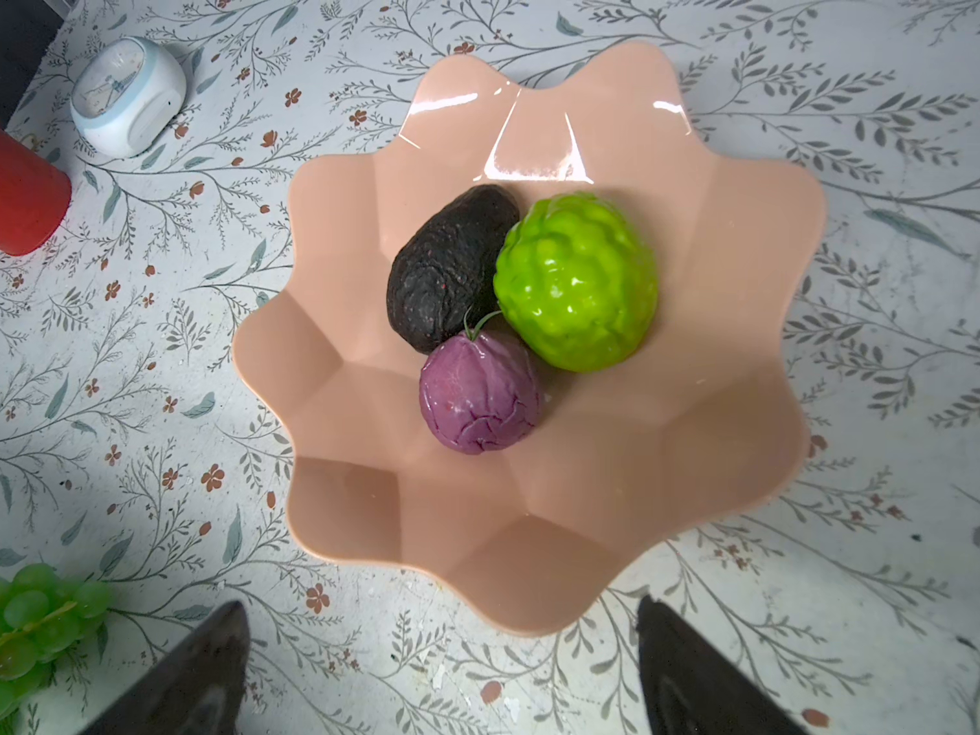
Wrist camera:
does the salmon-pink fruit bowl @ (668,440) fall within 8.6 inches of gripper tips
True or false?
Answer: True.
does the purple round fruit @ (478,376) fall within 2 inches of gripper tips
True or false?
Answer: False.
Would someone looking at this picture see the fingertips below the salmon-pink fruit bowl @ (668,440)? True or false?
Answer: True.
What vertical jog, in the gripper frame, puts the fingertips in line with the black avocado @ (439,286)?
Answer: 1.2 inches up.
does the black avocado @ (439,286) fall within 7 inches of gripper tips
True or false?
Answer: True.
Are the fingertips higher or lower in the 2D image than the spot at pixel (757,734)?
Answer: Higher.
